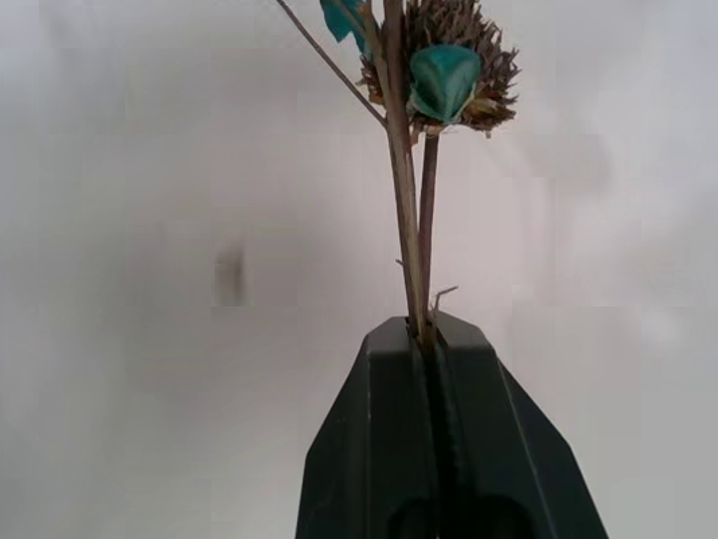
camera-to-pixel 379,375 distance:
7 cm
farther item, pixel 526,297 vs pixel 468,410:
pixel 526,297
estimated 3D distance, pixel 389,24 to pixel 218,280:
10 cm
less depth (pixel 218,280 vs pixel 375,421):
pixel 375,421
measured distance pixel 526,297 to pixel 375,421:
12 cm
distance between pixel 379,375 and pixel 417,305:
2 cm
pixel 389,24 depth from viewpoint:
10 cm
